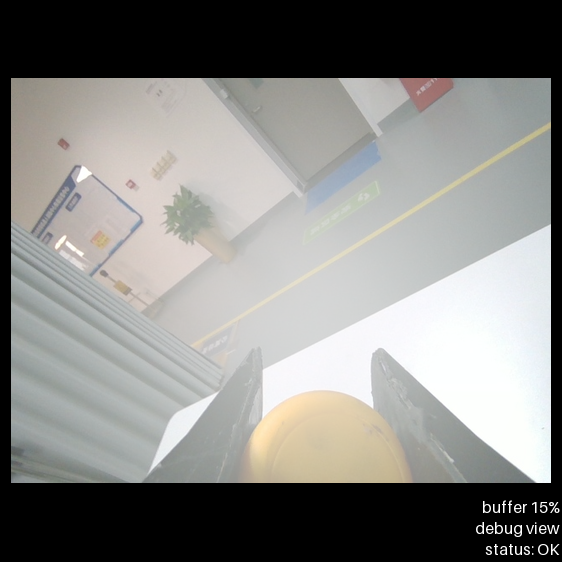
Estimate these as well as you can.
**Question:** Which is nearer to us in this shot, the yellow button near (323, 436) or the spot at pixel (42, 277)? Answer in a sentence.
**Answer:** Of the two, the yellow button near (323, 436) and the spot at pixel (42, 277), the one nearest the camera is the yellow button near (323, 436).

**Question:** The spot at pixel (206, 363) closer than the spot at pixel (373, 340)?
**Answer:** no

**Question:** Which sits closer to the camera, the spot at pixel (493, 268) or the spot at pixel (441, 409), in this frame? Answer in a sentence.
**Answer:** Between the spot at pixel (493, 268) and the spot at pixel (441, 409), the one that comes first in depth is the spot at pixel (441, 409).

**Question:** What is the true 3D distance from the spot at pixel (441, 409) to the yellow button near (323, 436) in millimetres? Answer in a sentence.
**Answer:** The distance from the spot at pixel (441, 409) to the yellow button near (323, 436) is 28 mm.

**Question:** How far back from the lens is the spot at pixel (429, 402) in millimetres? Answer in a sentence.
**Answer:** In this image, the depth of the spot at pixel (429, 402) is roughly 75 mm.

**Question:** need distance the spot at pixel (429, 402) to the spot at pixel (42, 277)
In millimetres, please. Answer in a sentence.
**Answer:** In the real scene, the spot at pixel (429, 402) and the spot at pixel (42, 277) are separated by 2009 mm, point to point.

